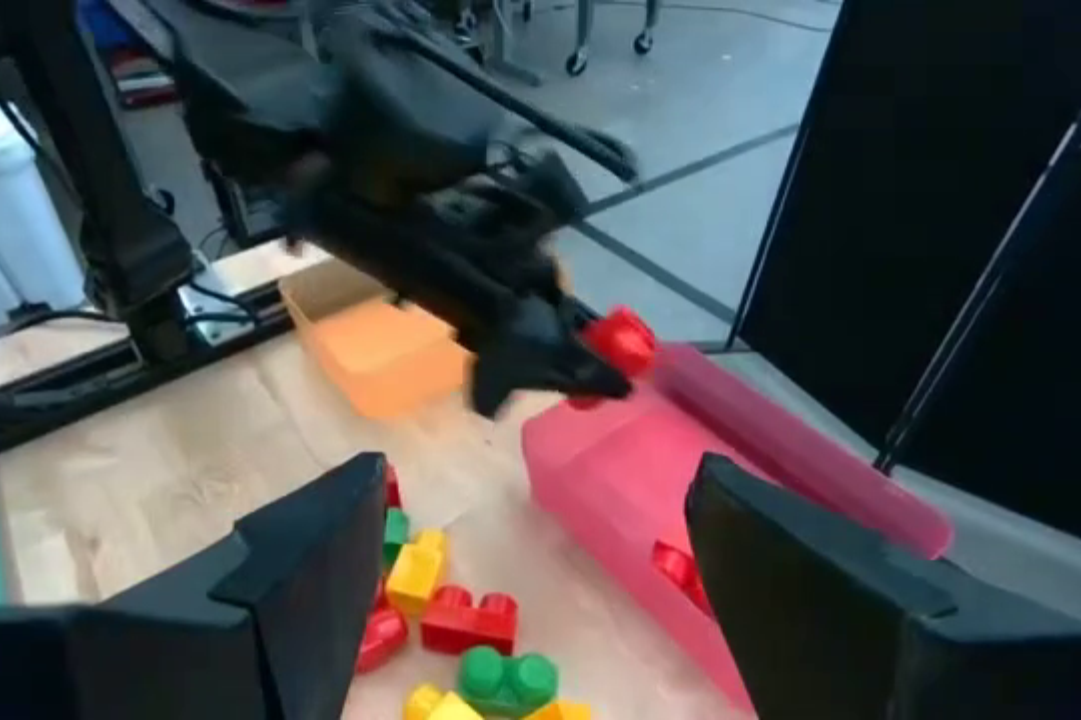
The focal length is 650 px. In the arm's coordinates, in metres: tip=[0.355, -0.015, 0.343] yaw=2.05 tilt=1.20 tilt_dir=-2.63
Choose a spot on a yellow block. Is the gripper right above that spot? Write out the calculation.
Yellow block: at (413, 581)
Going straight down, the gripper lands: below the image
Error right in the image: about -0.090 m
Error up in the image: about 0.165 m
Image right, in the arm's axes = (cos(yaw), sin(yaw)) = (cos(2.05), sin(2.05)) = (-0.461, 0.887)
Image up, in the arm's axes = (-sin(yaw), cos(yaw)) = (-0.887, -0.461)
Move = error right * image right + error up * image up = -0.090 * (-0.461, 0.887) + 0.165 * (-0.887, -0.461) = (-0.105, -0.156) m
Target = tip + move = (0.355, -0.015) + (-0.105, -0.156) = (0.250, -0.171) m
Distance to move = sqrt((-0.105)^2 + (-0.156)^2) = 0.188 m
Lined up (within 0.02 m)? 0.188 >= 0.02, so no
